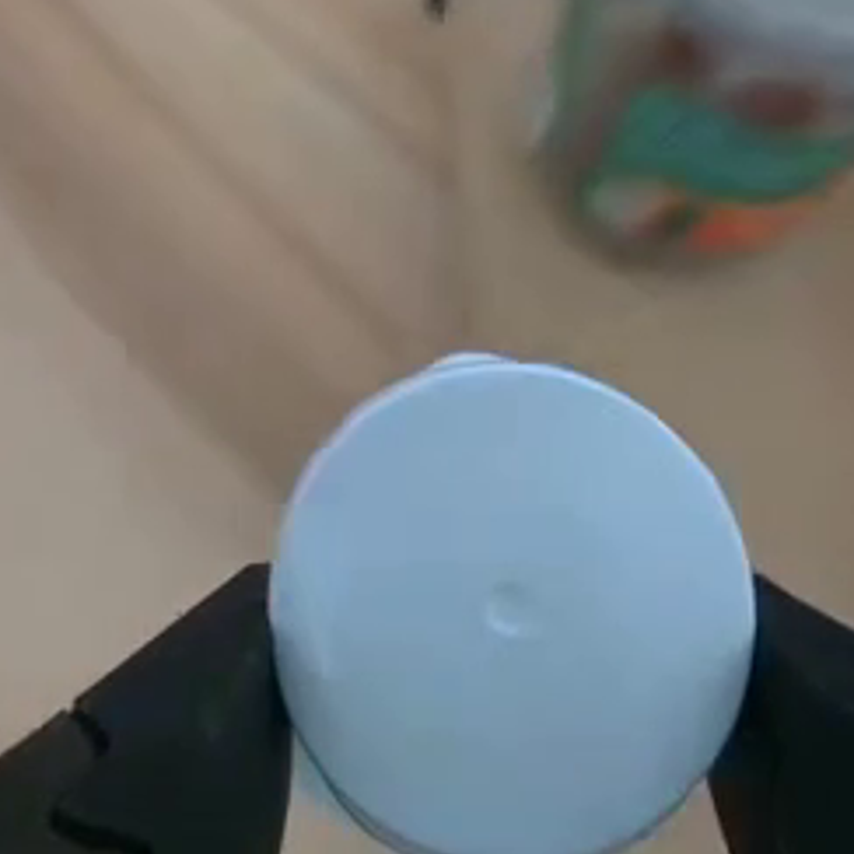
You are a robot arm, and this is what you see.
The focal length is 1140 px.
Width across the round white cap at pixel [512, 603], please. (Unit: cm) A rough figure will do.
Around 4 cm across.
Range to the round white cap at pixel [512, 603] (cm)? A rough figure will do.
The depth is 9 cm.
